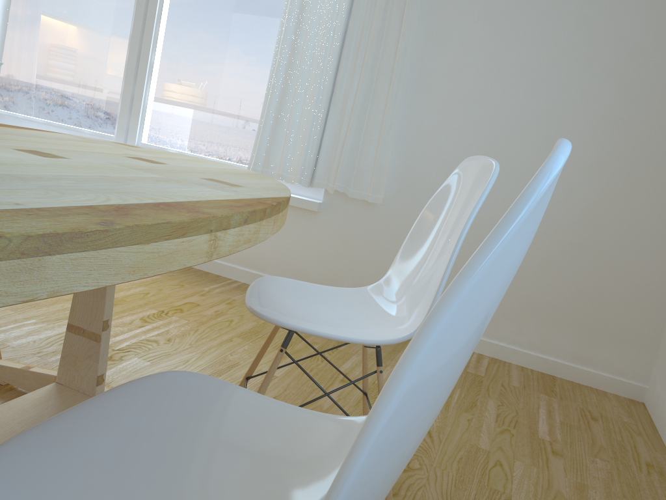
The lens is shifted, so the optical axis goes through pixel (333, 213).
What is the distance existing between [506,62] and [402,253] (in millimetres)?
1556

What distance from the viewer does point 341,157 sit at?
2.89 meters

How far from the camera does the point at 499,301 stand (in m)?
0.50

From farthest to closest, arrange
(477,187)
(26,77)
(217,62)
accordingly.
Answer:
1. (26,77)
2. (217,62)
3. (477,187)

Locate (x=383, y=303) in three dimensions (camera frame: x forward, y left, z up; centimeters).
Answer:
(151, -13, -23)

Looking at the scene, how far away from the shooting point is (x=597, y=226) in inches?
104

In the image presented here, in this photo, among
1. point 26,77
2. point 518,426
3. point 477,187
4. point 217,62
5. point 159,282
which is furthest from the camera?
point 26,77

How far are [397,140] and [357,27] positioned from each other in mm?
601

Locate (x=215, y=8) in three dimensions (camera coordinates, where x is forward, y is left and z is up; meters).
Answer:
(3.34, 0.68, 1.19)

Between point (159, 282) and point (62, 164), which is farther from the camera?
point (159, 282)

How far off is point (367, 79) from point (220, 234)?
7.14 ft

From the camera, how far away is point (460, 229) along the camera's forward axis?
1.28 m

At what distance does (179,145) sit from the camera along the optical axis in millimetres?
3460

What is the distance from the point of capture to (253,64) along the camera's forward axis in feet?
10.7

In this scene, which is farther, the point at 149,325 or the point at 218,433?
the point at 149,325

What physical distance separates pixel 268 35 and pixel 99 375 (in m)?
2.26

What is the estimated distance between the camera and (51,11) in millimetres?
3735

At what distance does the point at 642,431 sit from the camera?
226 cm

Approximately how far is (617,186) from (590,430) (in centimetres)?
108

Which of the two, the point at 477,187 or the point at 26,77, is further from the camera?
the point at 26,77

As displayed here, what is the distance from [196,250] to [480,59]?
91.5 inches

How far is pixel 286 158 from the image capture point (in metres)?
2.99

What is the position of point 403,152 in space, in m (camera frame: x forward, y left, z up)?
(2.91, -0.36, 0.31)
